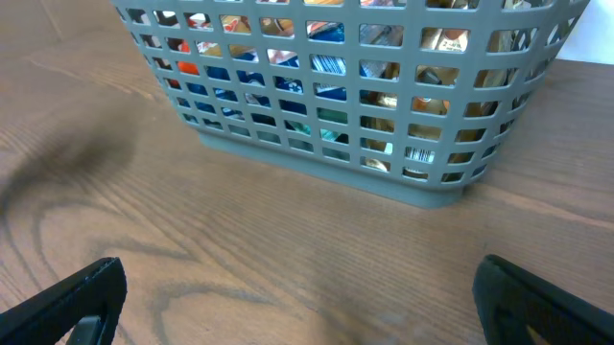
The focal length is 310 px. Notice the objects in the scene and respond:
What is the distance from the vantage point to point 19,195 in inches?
14.27

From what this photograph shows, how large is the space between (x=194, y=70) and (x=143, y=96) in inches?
11.14

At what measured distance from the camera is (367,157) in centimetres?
27.4

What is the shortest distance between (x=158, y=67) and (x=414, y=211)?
0.29 m

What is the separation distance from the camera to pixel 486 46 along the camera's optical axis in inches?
6.52

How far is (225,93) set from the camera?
0.30 metres

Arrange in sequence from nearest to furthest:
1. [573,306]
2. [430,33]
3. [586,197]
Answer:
1. [573,306]
2. [430,33]
3. [586,197]

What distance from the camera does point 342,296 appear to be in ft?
0.79

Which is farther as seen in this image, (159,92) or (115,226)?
(159,92)

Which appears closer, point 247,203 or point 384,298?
point 384,298

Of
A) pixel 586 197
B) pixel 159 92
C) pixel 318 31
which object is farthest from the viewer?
pixel 159 92

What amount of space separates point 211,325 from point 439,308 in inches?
6.70

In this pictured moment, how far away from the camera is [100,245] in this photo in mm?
298

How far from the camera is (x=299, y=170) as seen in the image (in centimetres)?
34.3

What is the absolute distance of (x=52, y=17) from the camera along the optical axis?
767 mm

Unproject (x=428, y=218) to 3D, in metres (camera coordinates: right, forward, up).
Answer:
(0.114, 0.285, -0.044)

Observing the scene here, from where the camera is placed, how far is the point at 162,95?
1.692 feet

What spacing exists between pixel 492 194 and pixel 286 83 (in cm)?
22.3

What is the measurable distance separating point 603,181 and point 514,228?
117mm

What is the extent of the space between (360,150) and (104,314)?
8.65 inches

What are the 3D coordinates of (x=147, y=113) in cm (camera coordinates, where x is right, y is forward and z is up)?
(-24.2, 47.7, 8.9)

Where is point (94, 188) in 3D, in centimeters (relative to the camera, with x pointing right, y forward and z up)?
(-24.4, 36.0, -2.0)

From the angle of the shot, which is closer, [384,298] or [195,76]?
[384,298]
